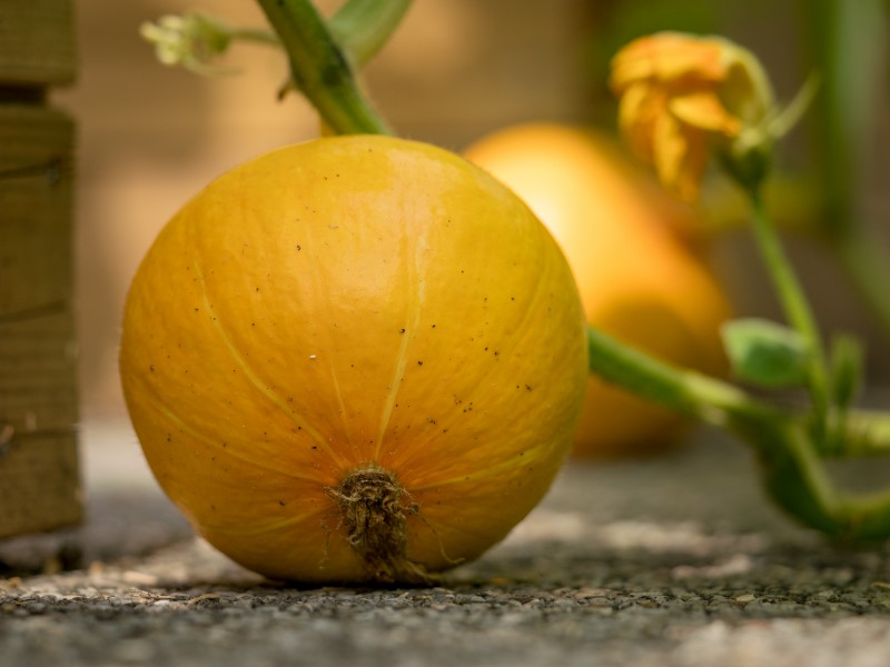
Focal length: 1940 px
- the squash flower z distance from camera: 73.0 cm.
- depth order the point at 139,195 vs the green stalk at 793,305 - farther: The point at 139,195.
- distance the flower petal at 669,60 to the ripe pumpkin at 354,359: 21.4 cm.
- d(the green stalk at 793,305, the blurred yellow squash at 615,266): 28.3 cm.
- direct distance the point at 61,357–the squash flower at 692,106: 25.2 cm.
